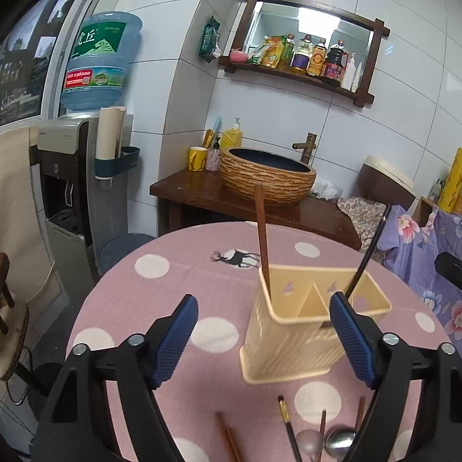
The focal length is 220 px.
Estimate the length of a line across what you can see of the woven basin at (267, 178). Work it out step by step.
Physical span ≈ 34.2 cm
Edges: (219, 166), (310, 189)
Apparent span = √((310 − 219)² + (189 − 166)²) = 94 px
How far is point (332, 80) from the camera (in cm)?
73.5
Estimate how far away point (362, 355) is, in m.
0.07
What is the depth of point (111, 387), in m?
0.17
